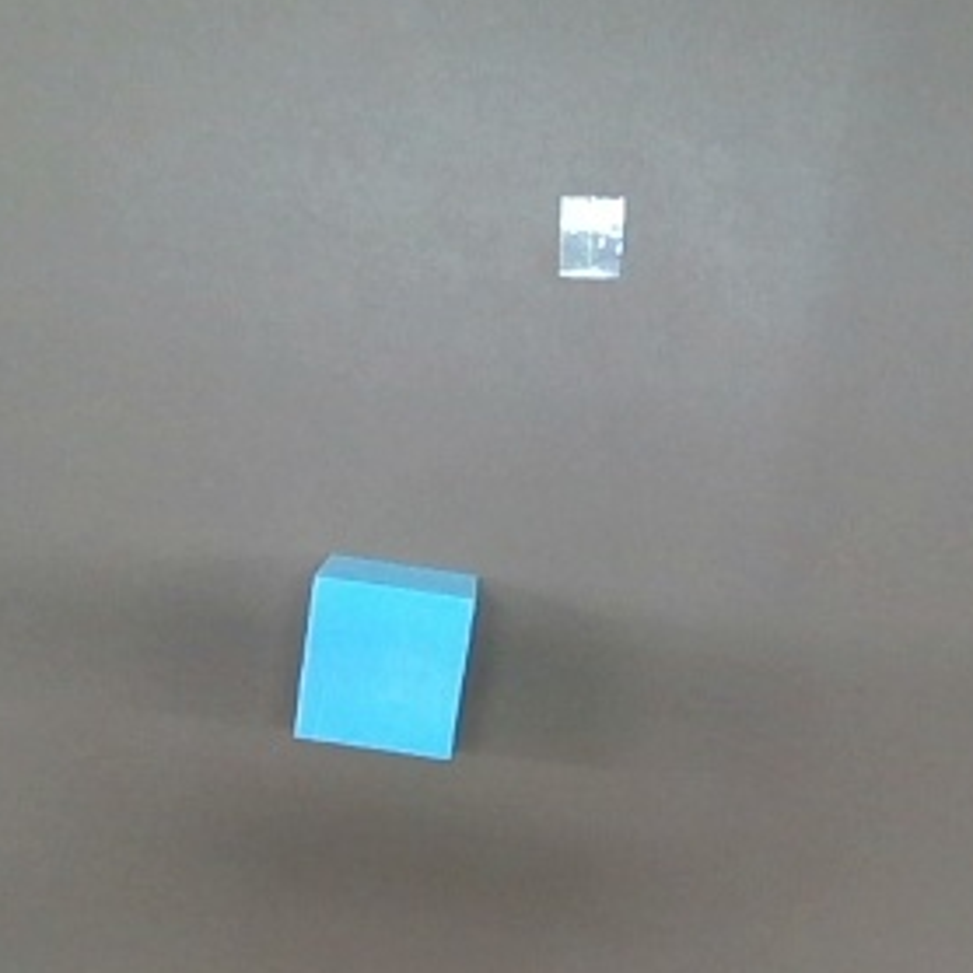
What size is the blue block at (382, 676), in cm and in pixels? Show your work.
True size ≈ 6.9 cm
Opposite edges: (372, 746), (398, 566)
Size in the image = √((398 - 372)² + (746 - 566)²) = 182 px
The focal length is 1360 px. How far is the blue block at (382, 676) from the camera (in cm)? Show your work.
Distance from the camera = focal length × true size / size in the image = 1360 × 6.9 / 182 = 51.6 cm
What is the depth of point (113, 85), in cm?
50.1
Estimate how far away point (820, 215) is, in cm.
51.0
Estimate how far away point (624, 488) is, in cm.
53.7
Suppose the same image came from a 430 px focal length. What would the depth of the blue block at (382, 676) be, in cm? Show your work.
Distance from the camera = focal length × true size / size in the image = 430 × 6.9 / 182 = 16.3 cm
